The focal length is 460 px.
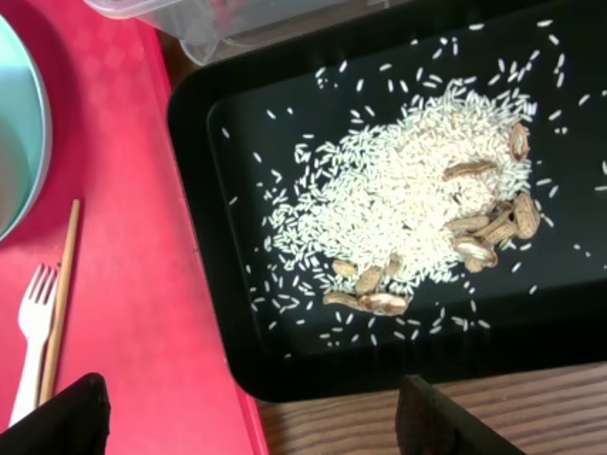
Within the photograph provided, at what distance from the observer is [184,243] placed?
287 mm

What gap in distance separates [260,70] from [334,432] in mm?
225

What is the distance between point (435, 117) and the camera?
0.852 feet

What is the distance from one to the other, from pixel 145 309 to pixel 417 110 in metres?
0.21

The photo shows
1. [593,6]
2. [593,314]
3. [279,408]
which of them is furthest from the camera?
[279,408]

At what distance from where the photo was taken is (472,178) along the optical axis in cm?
25.6

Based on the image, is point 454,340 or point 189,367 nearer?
point 454,340

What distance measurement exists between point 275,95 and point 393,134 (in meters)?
0.07

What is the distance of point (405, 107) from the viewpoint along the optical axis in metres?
0.26

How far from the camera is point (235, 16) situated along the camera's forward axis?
0.23 meters

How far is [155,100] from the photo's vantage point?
277 mm

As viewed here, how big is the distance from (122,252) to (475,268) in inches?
8.43

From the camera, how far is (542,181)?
260 mm

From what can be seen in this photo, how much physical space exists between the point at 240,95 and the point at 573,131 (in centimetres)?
18.0

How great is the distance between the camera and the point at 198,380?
299mm

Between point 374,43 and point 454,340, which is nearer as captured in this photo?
point 374,43

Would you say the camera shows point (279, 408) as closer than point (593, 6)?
No

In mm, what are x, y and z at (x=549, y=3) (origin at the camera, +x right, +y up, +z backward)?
(124, 114, -248)

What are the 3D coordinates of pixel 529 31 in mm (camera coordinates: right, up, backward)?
(116, 101, -251)

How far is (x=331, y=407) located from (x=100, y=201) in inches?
7.85

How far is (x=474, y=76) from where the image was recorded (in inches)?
10.11

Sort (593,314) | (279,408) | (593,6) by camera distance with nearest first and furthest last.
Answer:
(593,6)
(593,314)
(279,408)

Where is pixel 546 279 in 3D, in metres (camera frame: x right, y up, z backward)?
(0.132, -0.028, -0.268)
